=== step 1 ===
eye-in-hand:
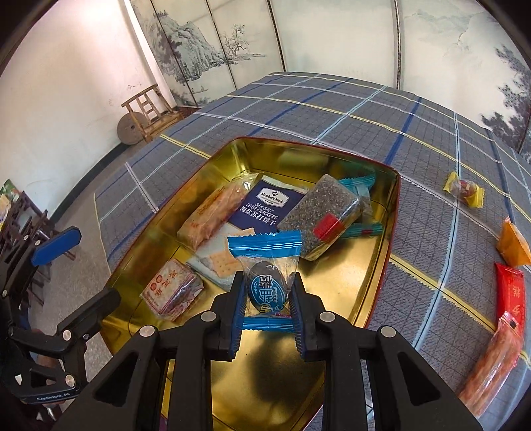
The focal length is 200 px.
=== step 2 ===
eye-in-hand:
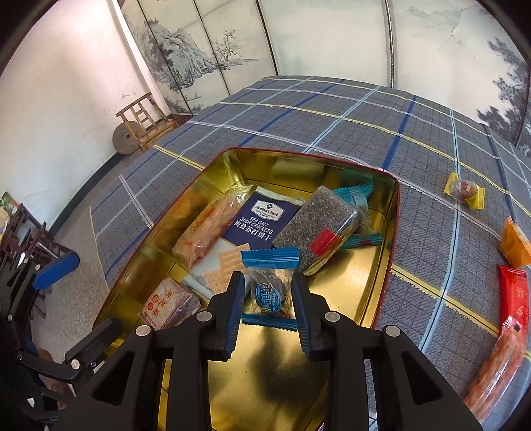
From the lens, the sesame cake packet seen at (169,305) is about 138 millimetres away.
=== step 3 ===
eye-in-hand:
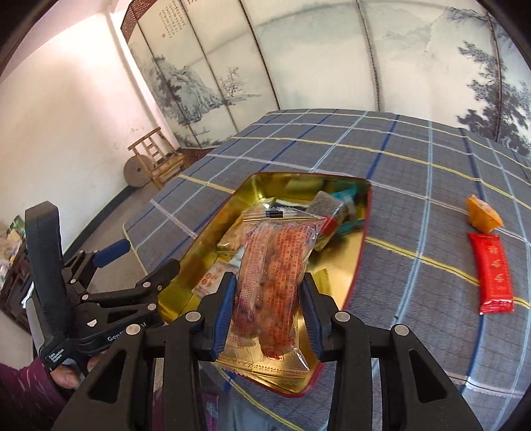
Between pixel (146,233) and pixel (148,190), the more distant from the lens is pixel (148,190).
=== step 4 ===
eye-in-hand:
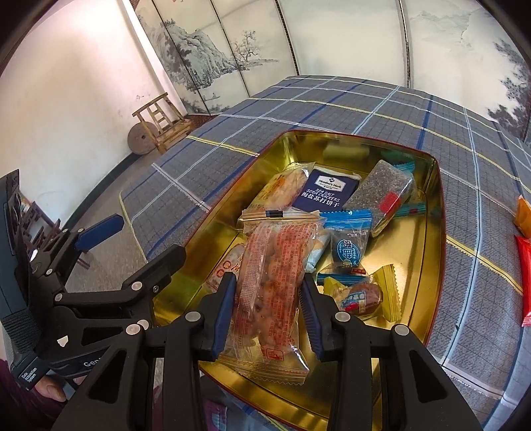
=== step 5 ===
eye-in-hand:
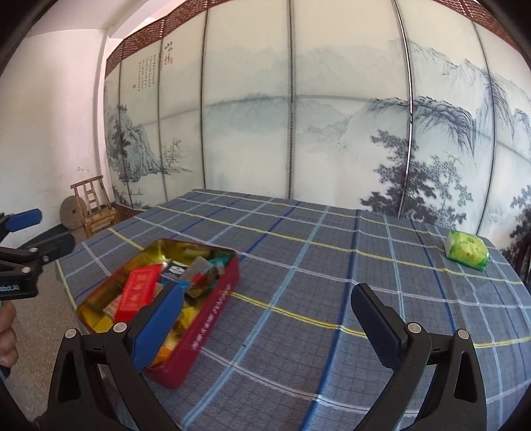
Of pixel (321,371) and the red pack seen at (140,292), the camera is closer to pixel (321,371).
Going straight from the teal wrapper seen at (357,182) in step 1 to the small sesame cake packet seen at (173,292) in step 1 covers 176 millimetres.
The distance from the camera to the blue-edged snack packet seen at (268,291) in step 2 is 126 millimetres.
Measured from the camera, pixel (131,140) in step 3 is 2268 millimetres away.
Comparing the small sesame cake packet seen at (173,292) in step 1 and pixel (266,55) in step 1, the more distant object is pixel (266,55) in step 1.
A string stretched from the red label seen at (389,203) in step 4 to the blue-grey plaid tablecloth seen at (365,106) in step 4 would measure 306 millimetres.
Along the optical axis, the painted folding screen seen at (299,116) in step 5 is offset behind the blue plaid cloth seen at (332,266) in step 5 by 377 millimetres.
